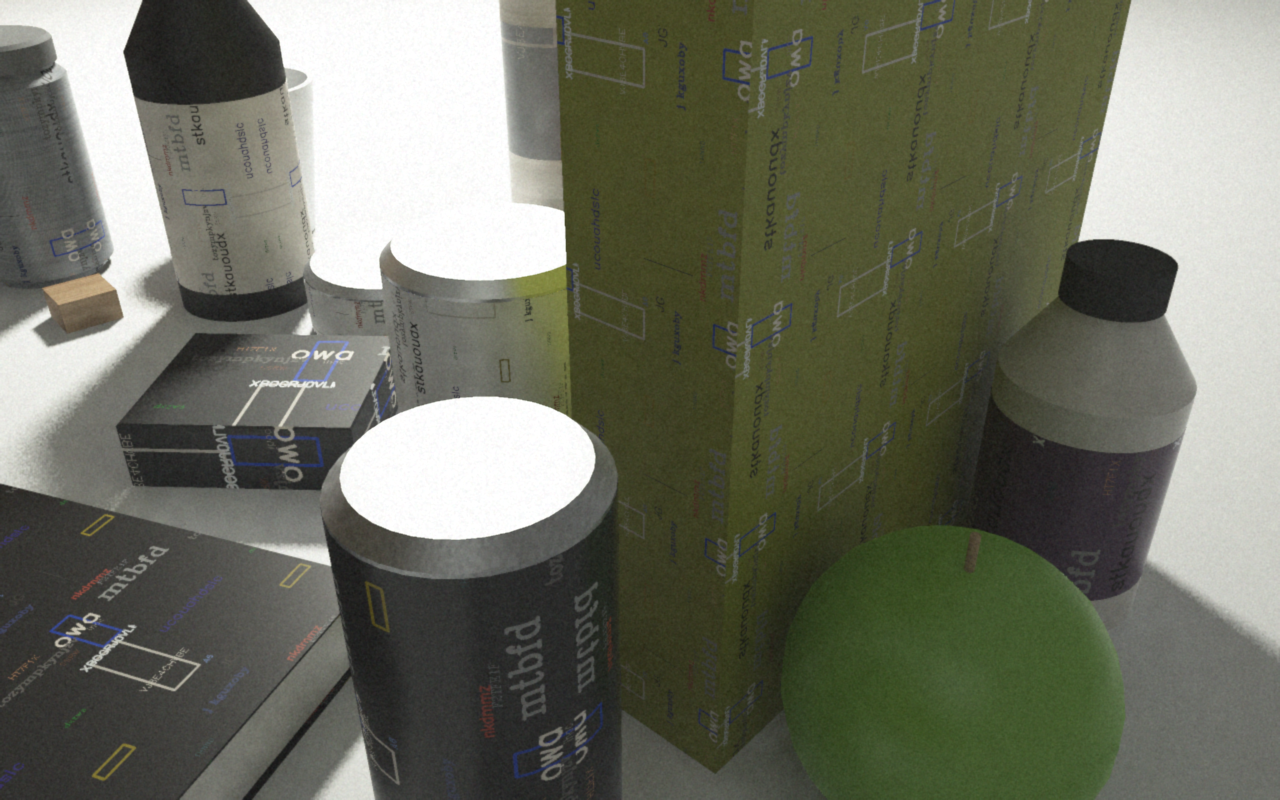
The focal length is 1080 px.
Operator: Is the separation between the box at x=257, y=410 and the camera under 27cm?
A) No
B) Yes
Robot: A)
Operator: How far is the bottle at x=1088, y=423 from pixel x=29, y=103?
A) 50.6cm
B) 30.0cm
Robot: A)
Operator: How far is the bottle at x=1088, y=423 from me, looking through this camera?
A) 14.7cm
B) 7.0cm
C) 30.8cm
D) 3.3cm
Robot: C)
Operator: Between the block at x=83, y=303 and pixel x=97, y=763, which is at greater depth?
A) pixel x=97, y=763
B) the block at x=83, y=303
Robot: B)
Operator: depth of pixel x=1141, y=213
A) 129.9cm
B) 17.7cm
C) 34.4cm
D) 66.9cm
Robot: D)
Operator: Give the 3D distance separating the box at x=257, y=410 and the block at x=83, y=303.
A) 18.1cm
B) 8.2cm
C) 12.1cm
Robot: A)
Operator: Estimate the camera's range to pixel x=219, y=98.
A) 83.5cm
B) 28.5cm
C) 48.8cm
Robot: C)
